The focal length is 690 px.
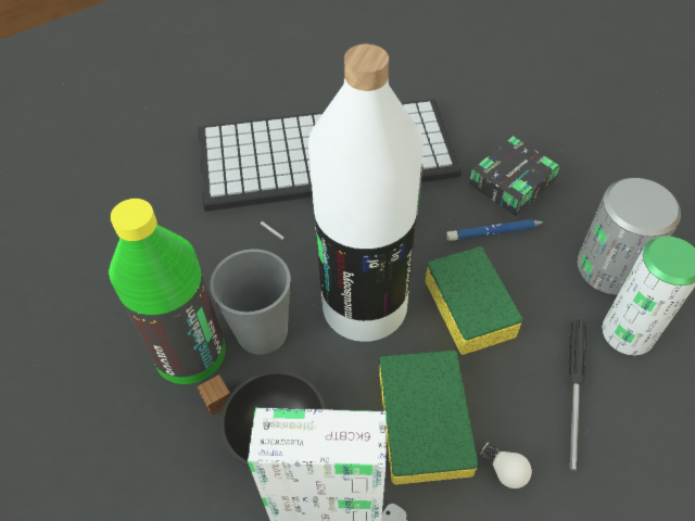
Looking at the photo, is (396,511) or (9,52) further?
(9,52)

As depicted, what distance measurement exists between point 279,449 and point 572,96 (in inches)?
26.34

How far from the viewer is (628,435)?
625mm

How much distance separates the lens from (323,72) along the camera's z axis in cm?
93.6

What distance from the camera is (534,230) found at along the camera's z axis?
770 millimetres

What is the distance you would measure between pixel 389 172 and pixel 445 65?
497mm

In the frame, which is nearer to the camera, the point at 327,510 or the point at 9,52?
the point at 327,510

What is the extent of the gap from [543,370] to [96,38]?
755mm

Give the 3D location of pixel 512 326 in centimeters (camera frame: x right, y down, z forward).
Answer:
(16.1, 6.4, 66.4)

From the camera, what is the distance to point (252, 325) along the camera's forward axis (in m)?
0.62

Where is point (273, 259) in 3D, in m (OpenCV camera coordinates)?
(-0.069, -0.001, 0.643)

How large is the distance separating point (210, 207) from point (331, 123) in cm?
32.7

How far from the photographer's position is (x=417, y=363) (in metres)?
0.64

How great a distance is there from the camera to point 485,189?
0.79 metres

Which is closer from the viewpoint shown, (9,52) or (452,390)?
(452,390)

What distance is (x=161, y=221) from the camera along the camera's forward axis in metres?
0.79

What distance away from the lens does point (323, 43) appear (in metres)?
0.97
